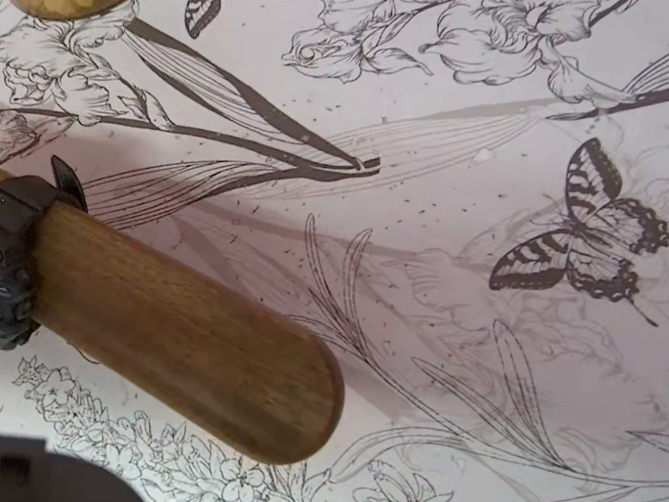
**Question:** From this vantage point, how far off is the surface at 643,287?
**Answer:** 322 millimetres

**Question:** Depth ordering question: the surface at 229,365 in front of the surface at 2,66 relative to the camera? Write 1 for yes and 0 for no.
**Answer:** 1

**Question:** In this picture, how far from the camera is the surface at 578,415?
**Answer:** 301 millimetres

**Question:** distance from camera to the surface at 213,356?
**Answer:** 218 millimetres

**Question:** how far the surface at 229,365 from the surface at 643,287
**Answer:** 203 millimetres

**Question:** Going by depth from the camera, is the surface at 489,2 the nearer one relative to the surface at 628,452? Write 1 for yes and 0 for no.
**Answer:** 0

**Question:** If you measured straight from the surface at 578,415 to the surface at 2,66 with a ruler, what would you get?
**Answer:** 384 millimetres

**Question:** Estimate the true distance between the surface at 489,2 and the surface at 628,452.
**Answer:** 231 millimetres

